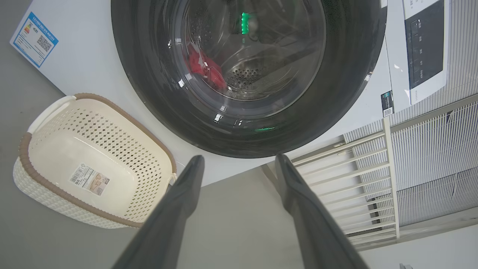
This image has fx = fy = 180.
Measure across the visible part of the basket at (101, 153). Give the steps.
Actual span ≈ 25.2 cm
Edges: (58, 212), (129, 116)
Apparent span = √((129 - 58)² + (212 - 116)²) = 119 px
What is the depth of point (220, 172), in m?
0.592
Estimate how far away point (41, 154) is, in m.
0.389
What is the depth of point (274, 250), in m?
1.229
